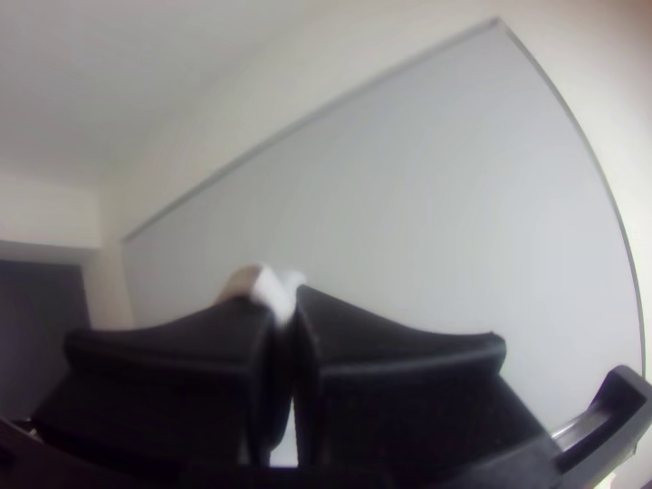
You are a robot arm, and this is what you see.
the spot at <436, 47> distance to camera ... 75.2 centimeters
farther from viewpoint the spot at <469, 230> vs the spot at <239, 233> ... the spot at <239, 233>
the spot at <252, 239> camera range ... 96.1 centimeters
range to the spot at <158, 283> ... 112.5 centimeters
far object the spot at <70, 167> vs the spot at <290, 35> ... the spot at <70, 167>
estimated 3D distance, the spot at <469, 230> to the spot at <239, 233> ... 69.0 centimeters
